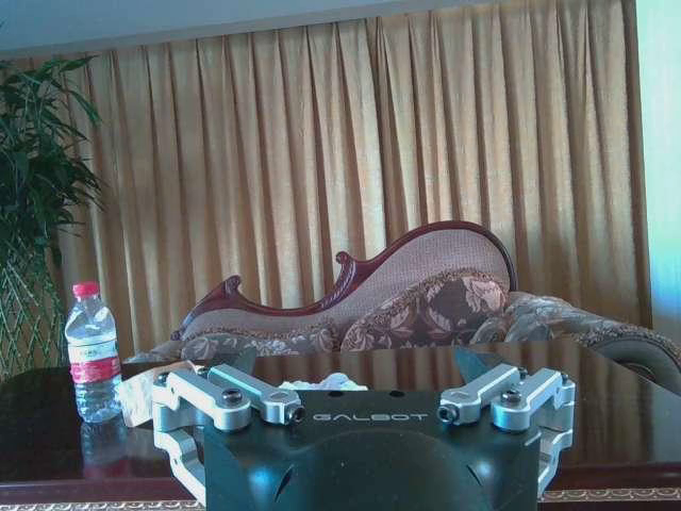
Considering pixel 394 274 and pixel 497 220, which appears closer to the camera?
pixel 394 274

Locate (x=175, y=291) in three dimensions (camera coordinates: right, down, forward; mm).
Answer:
(-1046, 215, 2703)

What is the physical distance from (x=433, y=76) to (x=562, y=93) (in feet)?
2.527

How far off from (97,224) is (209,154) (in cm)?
87.0

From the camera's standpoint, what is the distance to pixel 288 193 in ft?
8.507

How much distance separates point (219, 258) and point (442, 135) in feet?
5.212

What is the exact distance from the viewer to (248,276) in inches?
104.30

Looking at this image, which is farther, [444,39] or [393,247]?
[444,39]

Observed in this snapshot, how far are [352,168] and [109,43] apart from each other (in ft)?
5.454

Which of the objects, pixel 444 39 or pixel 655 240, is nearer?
pixel 655 240

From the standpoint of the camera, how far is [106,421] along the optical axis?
60.8cm

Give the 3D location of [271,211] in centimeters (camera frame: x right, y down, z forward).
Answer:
(-40.2, -29.4, 261.8)

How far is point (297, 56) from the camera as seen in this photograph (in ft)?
8.367

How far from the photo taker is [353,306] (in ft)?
6.609

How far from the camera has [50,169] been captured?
1995mm

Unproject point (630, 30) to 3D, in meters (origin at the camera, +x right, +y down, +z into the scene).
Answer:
(1.718, -1.331, 2.417)

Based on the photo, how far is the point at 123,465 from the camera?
0.484m

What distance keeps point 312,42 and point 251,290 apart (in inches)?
62.24

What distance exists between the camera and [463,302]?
5.657 ft

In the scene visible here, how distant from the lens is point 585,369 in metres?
0.668

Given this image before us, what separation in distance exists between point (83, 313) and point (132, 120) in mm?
2442
